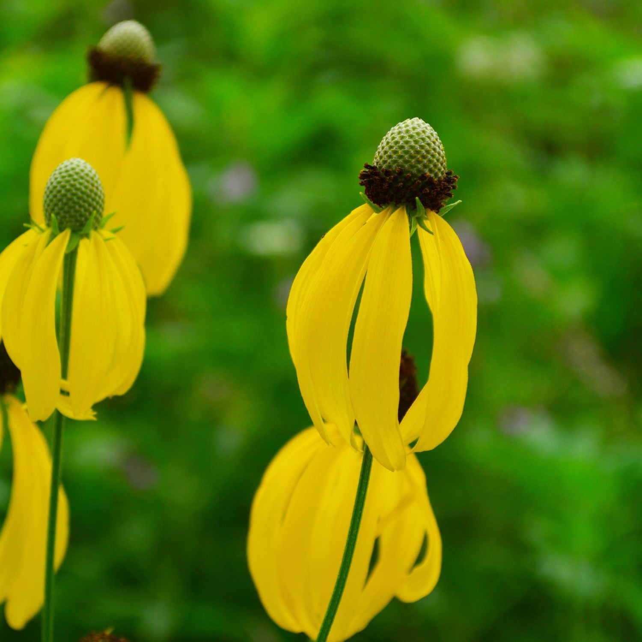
[request] How wide must the gripper open to fit around the yellow coneflower @ [385, 303], in cm? Just the number.
[reply] 3.3
[request] How wide must the gripper open to fit around the green cone-shaped flower head @ [74, 196], in cm? Just the number.
[reply] 1.1
[request] Please tell me how long the drooping yellow petal @ [382, 342] is. Use cm. Just the number.
[reply] 4.3
